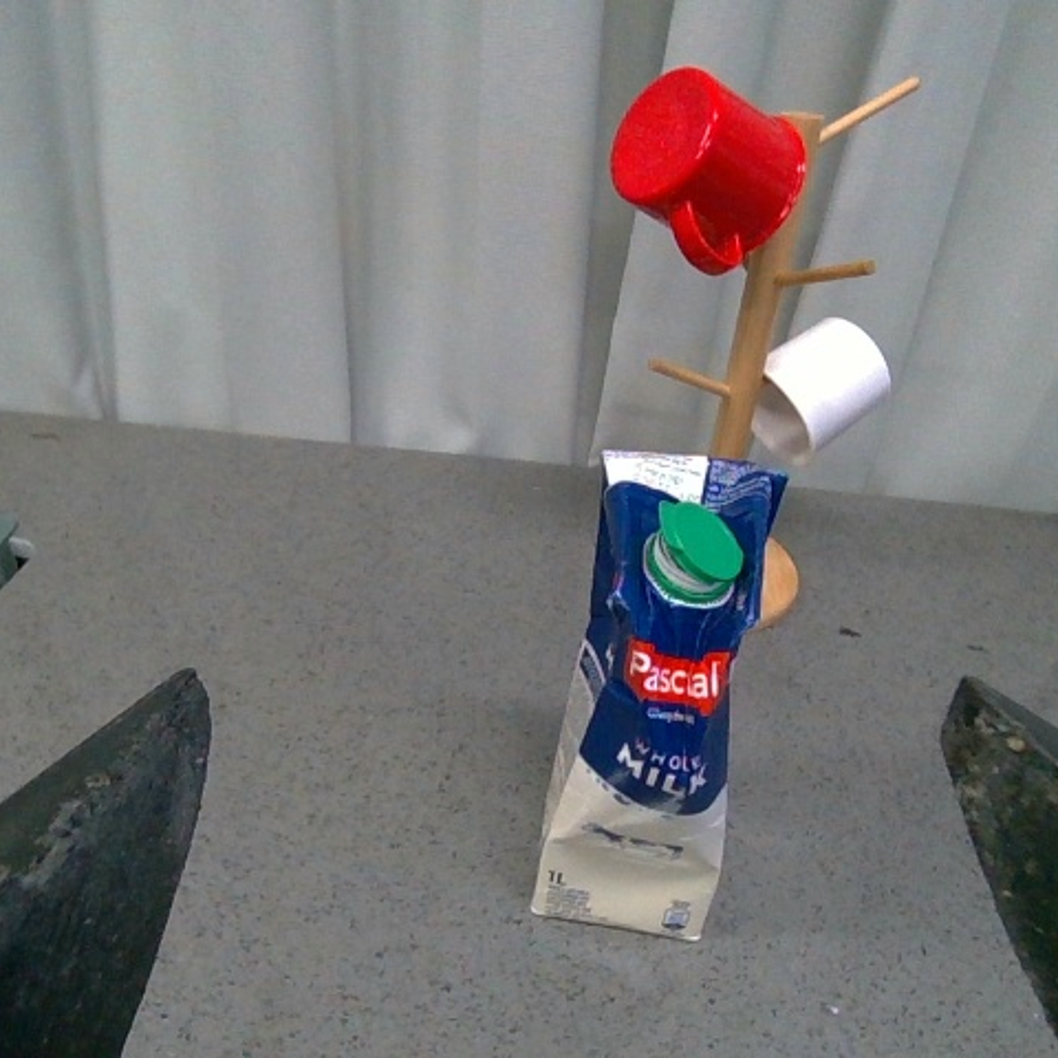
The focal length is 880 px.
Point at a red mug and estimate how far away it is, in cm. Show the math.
Position in the image: (717, 166)
Edges: (641, 94), (777, 230)
Span in the image = √((777 - 641)² + (230 - 94)²) = 192 px
Physical span ≈ 9.3 cm
Distance = focal length · physical span / span in the image = 880 · 9.3 / 192 = 42.6 cm
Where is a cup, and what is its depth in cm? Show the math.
Position in the image: (825, 375)
Edges: (757, 432), (872, 340)
Span in the image = √((872 - 757)² + (432 - 340)²) = 147 px
Physical span ≈ 8.5 cm
Distance = focal length · physical span / span in the image = 880 · 8.5 / 147 = 50.9 cm
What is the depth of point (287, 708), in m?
0.48
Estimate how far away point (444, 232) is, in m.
0.64
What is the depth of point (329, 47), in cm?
58.3
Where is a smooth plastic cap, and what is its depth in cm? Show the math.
Position in the image: (702, 545)
Edges: (661, 504), (735, 577)
Span in the image = √((735 - 661)² + (577 - 504)²) = 104 px
Physical span ≈ 3.4 cm
Distance = focal length · physical span / span in the image = 880 · 3.4 / 104 = 28.8 cm
